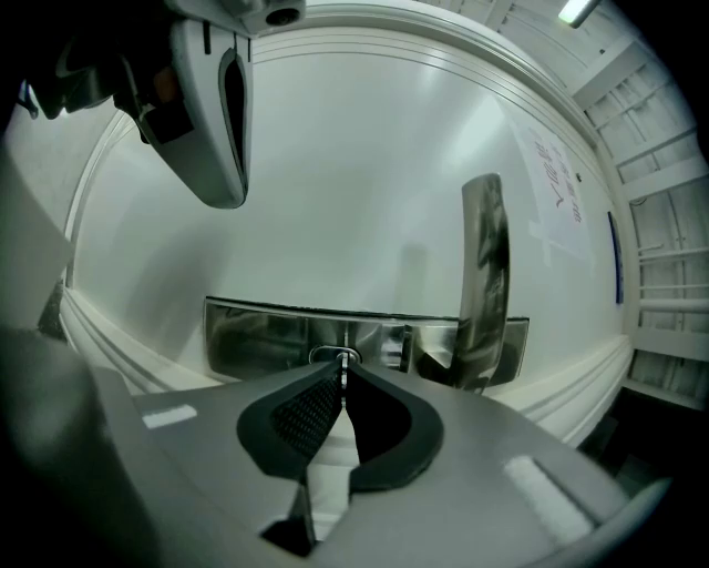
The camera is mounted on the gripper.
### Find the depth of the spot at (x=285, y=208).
13.4 centimetres.

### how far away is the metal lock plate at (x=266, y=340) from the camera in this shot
11.8 centimetres.

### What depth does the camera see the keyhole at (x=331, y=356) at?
11.7 centimetres.

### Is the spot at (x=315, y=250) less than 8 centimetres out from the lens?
No.

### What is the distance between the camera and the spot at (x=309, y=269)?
13.2 centimetres.

